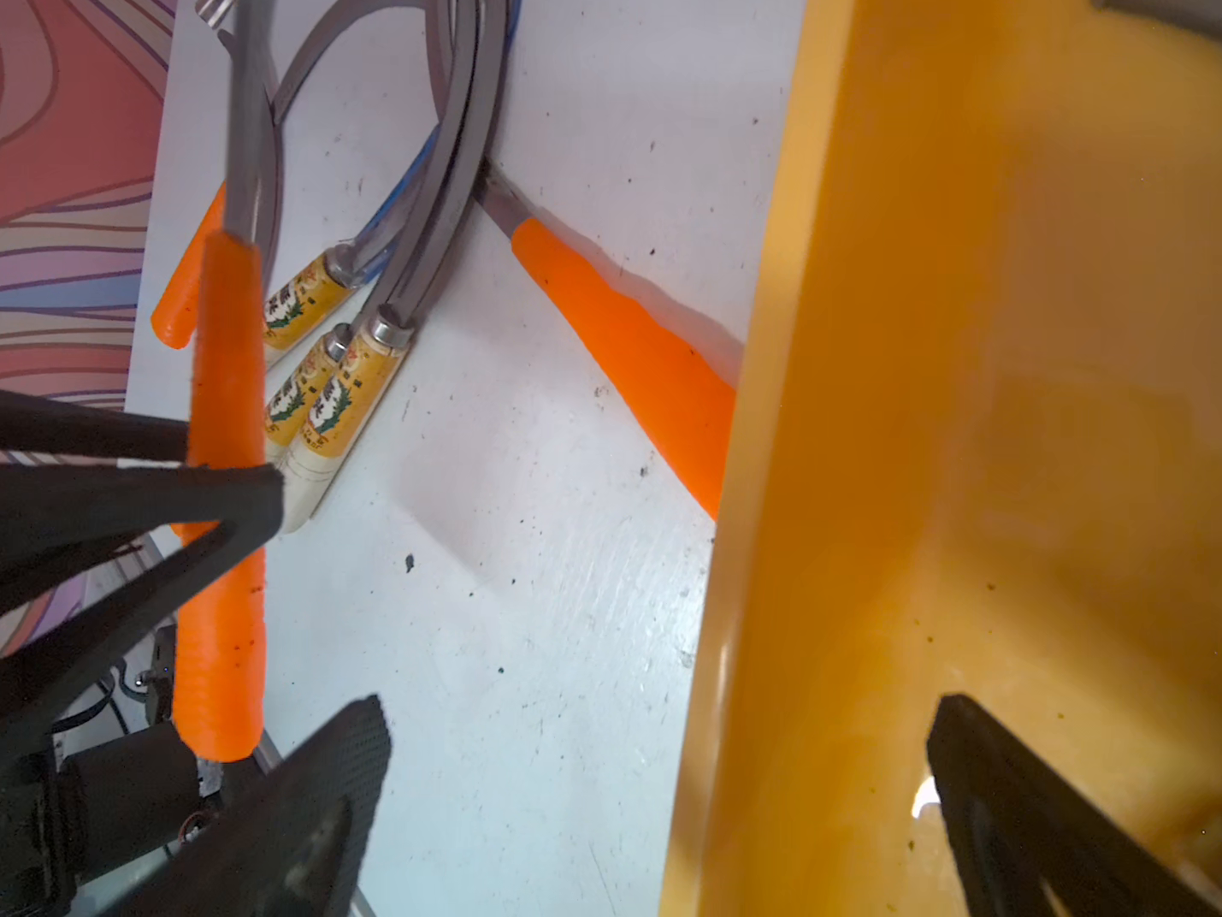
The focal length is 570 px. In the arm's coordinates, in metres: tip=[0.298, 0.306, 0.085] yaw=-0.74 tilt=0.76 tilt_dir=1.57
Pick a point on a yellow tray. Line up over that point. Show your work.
Yellow tray: at (1025, 336)
Going straight down, the gripper lands at: (699, 709)
Offset right in the picture ≈ 0.051 m
Offset up in the picture ≈ 0.068 m
Picture right, in the arm's axes = (cos(yaw), sin(yaw)) = (cos(-0.74), sin(-0.74)) = (0.738, -0.674)
Picture up, in the arm's axes = (-sin(yaw), cos(yaw)) = (0.674, 0.738)
Move = offset right * picture right + offset up * picture up = 0.051 * (0.738, -0.674) + 0.068 * (0.674, 0.738) = (0.083, 0.016) m
Goal = tip + move = (0.298, 0.306) + (0.083, 0.016) = (0.381, 0.322) m
Length of the move = sqrt(0.083^2 + 0.016^2) = 0.085 m
Already lined up (within 0.02 m)? 0.085 >= 0.02, so no
